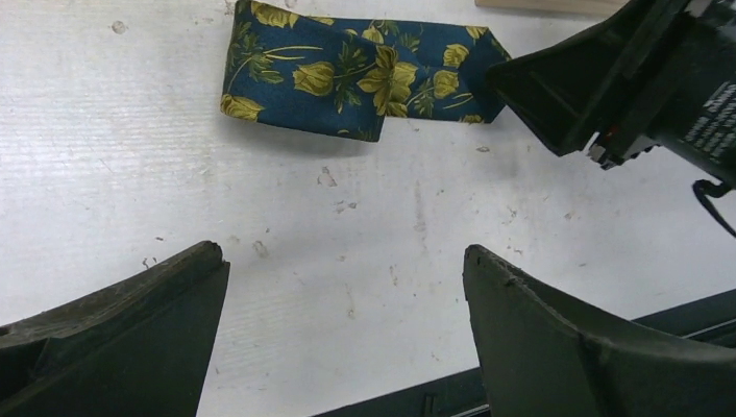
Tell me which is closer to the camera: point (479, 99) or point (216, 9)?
point (216, 9)

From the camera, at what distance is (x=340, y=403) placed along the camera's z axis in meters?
0.289

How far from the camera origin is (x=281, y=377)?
27.5 centimetres

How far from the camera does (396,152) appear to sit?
305 mm

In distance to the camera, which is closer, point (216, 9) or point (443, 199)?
point (216, 9)

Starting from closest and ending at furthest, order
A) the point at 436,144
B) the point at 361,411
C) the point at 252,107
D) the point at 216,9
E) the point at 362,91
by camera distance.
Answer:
the point at 252,107
the point at 362,91
the point at 216,9
the point at 361,411
the point at 436,144

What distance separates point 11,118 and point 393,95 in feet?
0.689

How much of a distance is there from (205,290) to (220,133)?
153mm

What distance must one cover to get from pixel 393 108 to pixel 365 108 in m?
0.060

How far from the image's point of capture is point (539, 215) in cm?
35.3

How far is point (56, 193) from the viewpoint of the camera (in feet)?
0.748

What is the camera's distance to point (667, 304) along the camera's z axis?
41.1 centimetres

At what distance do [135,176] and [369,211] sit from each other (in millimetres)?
141

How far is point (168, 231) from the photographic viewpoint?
249 mm

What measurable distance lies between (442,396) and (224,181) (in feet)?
0.680

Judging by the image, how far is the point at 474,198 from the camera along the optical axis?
0.330m

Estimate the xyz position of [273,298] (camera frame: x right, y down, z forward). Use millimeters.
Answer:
(-57, 54, 273)

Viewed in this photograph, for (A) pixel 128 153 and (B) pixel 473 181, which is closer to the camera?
(A) pixel 128 153

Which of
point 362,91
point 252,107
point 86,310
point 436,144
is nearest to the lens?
point 86,310

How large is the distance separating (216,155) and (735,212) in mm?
492

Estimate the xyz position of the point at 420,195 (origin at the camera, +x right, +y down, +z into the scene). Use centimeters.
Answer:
(3.6, -0.9, 31.2)

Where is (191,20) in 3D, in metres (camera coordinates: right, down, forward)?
(-0.102, -0.108, 0.253)

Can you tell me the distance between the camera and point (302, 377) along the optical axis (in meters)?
0.280
